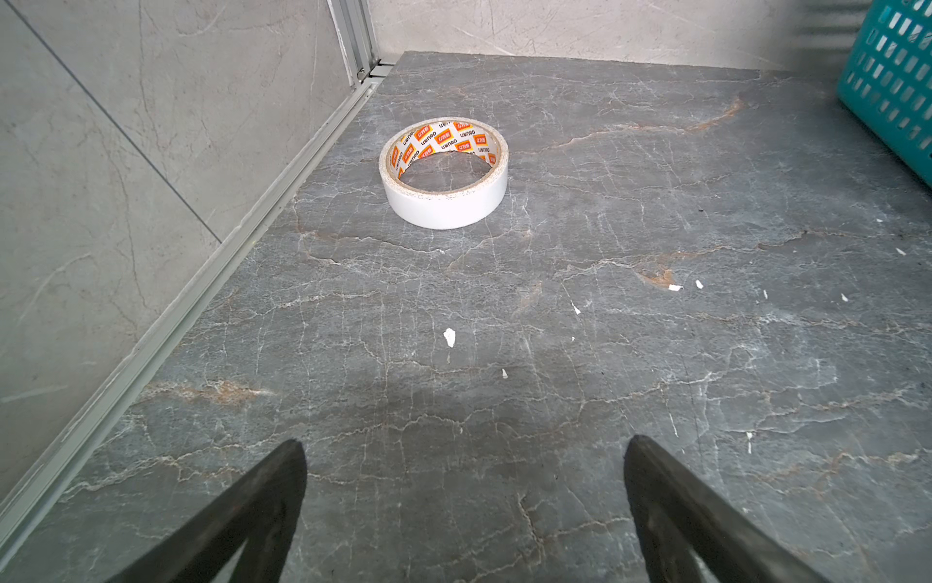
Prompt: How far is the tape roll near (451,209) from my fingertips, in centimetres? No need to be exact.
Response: 15 cm.

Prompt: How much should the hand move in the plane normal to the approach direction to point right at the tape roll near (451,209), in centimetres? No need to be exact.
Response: Left 1 cm, then up 3 cm.

